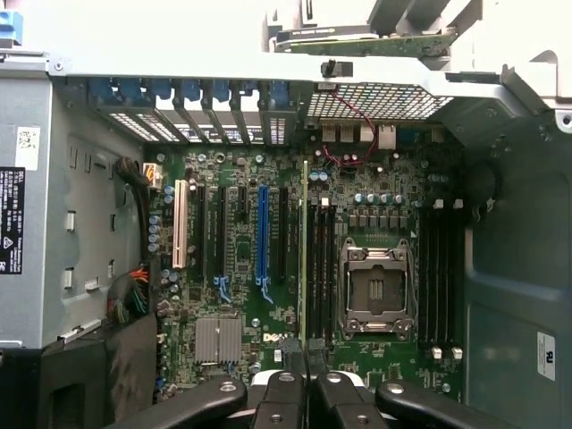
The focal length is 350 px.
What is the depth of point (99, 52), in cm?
20.8
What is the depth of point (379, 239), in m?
0.361
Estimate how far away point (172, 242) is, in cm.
35.6
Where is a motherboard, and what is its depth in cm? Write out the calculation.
Location: (251, 245)
Opposite edges: (161, 263), (462, 263)
Size in the image = 462 - 161 = 301 px
Physical size ≈ 30.8 cm
Distance from the camera = focal length × physical size / size in the image = 350 × 30.8 / 301 = 35.8 cm
